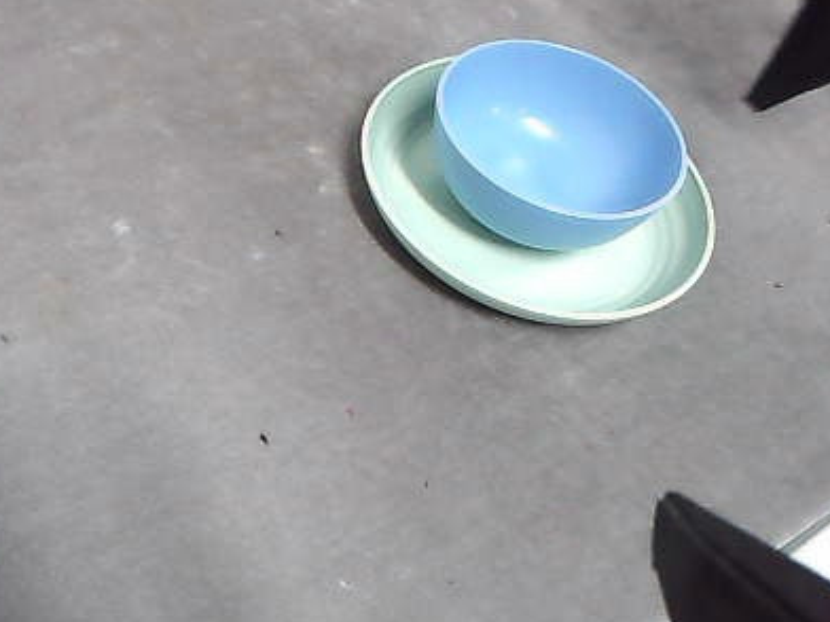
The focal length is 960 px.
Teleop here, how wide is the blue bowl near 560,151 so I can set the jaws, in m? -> For the blue bowl near 560,151, the width is 0.130 m.
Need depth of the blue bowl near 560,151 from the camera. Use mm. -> The blue bowl near 560,151 appears at a camera distance of 549 mm.
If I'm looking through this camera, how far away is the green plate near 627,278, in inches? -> Looking through the camera, the green plate near 627,278 is about 20.3 in away.
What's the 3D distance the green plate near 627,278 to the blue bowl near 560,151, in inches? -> The actual distance between the green plate near 627,278 and the blue bowl near 560,151 is close to 3.4 in.
